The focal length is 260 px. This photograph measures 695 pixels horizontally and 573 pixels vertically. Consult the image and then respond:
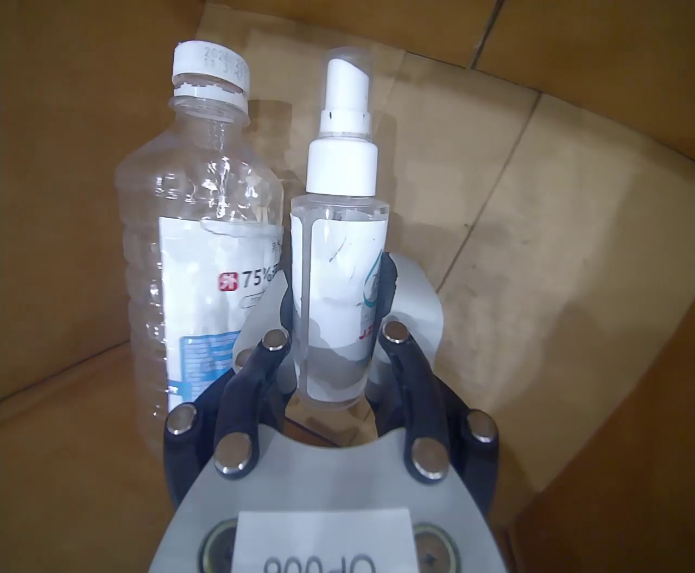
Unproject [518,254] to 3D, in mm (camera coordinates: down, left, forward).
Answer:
(-12, -86, 117)

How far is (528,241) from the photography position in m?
0.115

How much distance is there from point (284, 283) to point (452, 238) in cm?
8.2

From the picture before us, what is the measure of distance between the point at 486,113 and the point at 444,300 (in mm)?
87

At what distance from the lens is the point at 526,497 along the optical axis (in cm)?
14.6

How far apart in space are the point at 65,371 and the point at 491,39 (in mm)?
265

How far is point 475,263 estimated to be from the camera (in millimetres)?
123

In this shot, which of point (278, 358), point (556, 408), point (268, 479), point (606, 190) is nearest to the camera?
point (268, 479)

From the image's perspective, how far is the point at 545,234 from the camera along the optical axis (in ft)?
0.368

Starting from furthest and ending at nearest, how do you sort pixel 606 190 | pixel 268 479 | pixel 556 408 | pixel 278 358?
pixel 556 408, pixel 606 190, pixel 278 358, pixel 268 479

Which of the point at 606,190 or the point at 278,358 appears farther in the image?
the point at 606,190

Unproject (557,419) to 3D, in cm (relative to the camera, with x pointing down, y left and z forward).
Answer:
(7.5, -12.0, 13.0)

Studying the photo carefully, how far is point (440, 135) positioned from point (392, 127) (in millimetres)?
22

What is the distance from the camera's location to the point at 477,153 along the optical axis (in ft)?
0.368

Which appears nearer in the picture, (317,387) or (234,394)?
(234,394)

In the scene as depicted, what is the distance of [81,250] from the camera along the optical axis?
13.1 centimetres

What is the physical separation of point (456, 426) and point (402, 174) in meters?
0.105

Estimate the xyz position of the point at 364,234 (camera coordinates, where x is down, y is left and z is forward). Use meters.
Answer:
(-0.015, -0.010, 0.087)

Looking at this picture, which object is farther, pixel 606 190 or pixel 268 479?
pixel 606 190

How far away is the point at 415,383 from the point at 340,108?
0.280 feet

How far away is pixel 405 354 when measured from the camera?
73 millimetres

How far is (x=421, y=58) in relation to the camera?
10.9 centimetres

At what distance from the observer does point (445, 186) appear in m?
0.119
